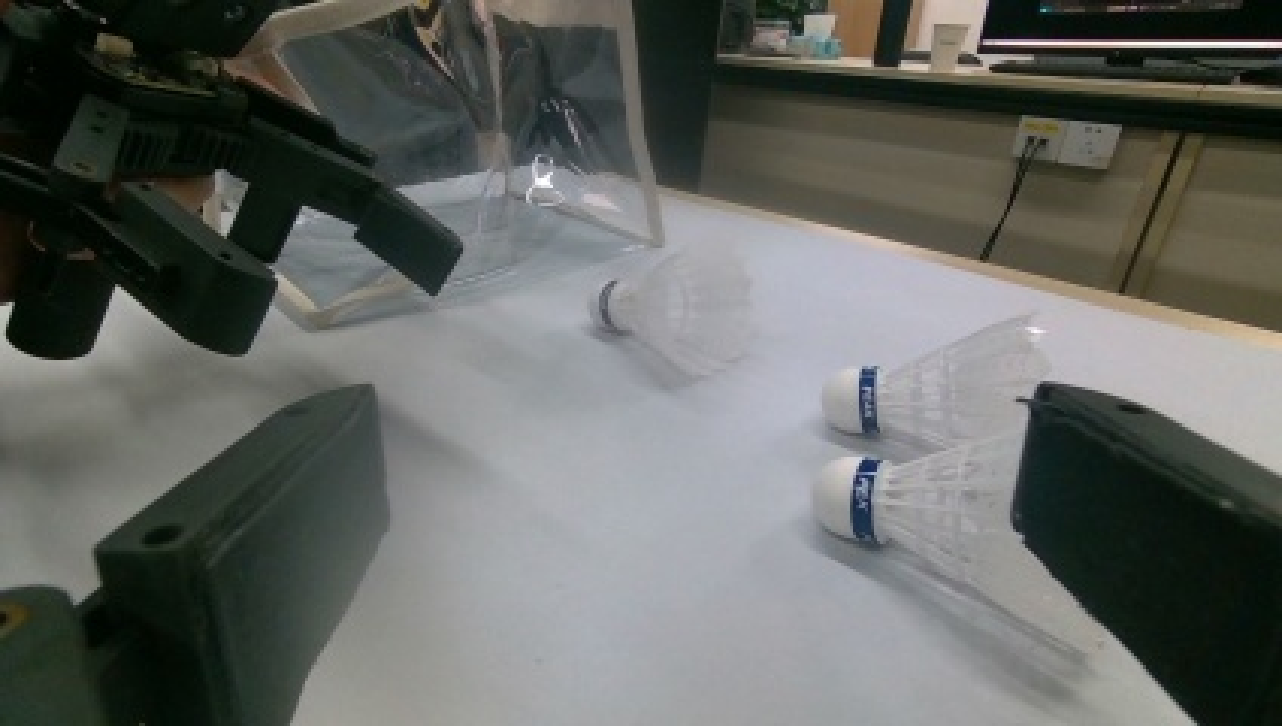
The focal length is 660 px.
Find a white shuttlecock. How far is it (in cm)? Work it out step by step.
Pixel: (944, 400)
Edges: (835, 427), (1046, 362)
Size in the image = sqrt((1046 - 835)^2 + (427 - 362)^2) = 221 px
Real size: about 7.6 cm
Depth = focal length * real size / size in the image = 660 * 7.6 / 221 = 22.7 cm
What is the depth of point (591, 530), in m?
0.21
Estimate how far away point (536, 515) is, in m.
0.21
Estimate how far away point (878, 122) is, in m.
1.46
